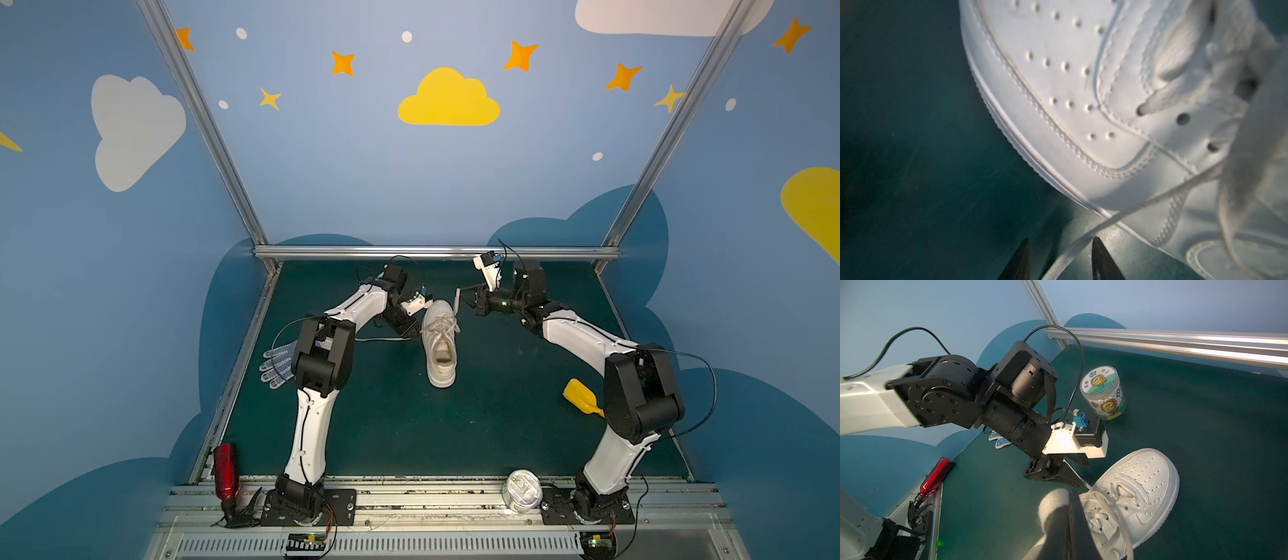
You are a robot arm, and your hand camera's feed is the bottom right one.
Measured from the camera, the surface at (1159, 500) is 192 mm away.
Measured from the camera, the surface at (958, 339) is 550 mm away.
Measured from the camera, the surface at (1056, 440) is 225 mm away.
